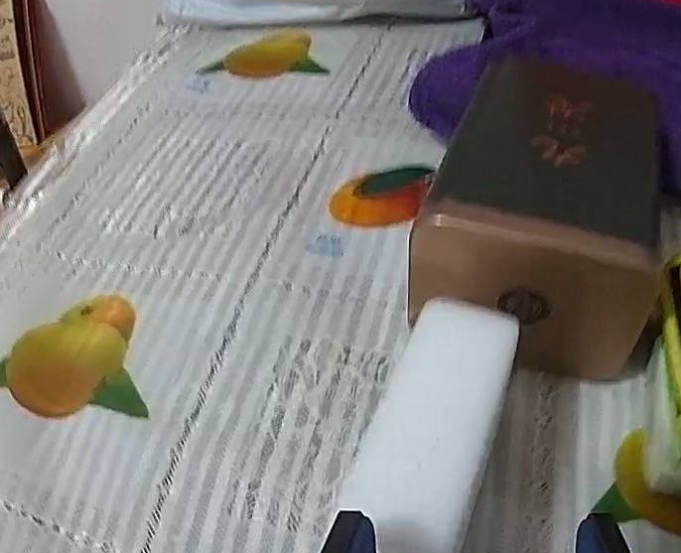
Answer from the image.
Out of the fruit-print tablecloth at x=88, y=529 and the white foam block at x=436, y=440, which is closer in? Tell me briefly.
The white foam block.
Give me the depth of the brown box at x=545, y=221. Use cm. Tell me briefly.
It's about 18.0 cm away.
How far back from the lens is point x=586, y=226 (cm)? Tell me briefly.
That's 17.7 cm.
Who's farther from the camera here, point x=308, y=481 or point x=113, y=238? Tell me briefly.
Point x=113, y=238 is the more distant one.
